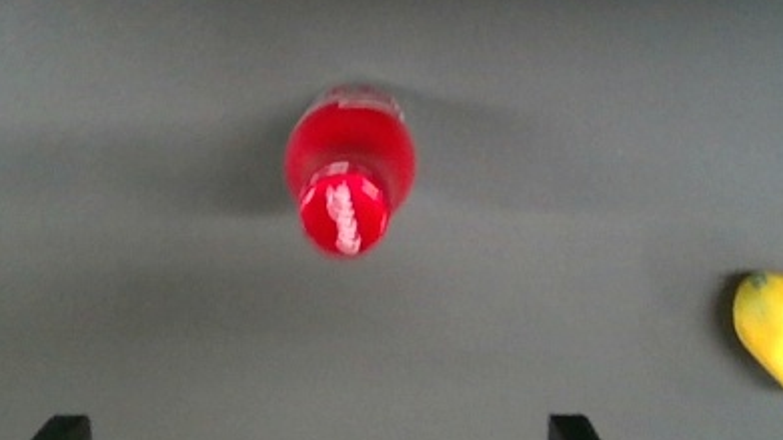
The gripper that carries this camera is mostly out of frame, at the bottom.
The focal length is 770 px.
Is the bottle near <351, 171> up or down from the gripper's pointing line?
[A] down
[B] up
[B]
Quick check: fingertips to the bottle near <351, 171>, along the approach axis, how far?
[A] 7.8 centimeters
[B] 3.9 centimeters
[A]
